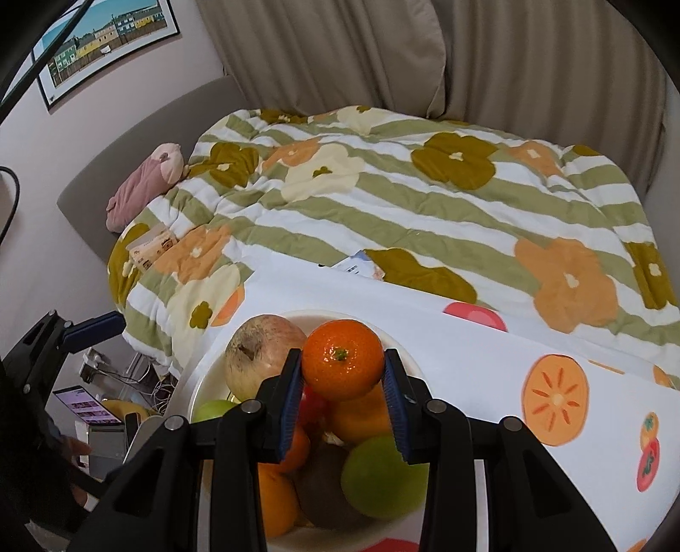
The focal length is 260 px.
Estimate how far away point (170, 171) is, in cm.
69.1
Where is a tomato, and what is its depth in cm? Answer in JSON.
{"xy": [313, 405], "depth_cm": 14.7}
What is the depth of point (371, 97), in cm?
90.1
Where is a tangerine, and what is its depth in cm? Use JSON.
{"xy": [343, 355], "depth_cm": 10.1}
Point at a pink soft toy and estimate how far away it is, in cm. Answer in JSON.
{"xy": [159, 173], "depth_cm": 67.0}
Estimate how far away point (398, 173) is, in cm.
65.6
